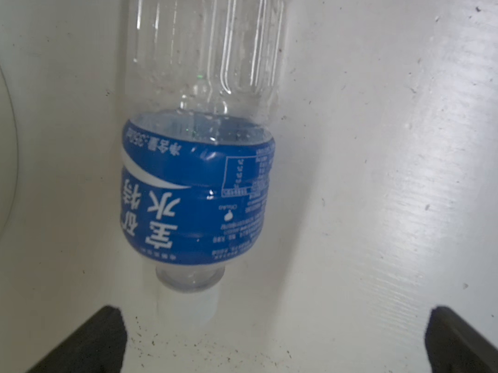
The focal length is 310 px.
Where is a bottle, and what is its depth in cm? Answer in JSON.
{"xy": [183, 35], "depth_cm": 15.6}
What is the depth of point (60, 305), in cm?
19.8
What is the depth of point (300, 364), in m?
0.192
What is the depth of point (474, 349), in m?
0.075
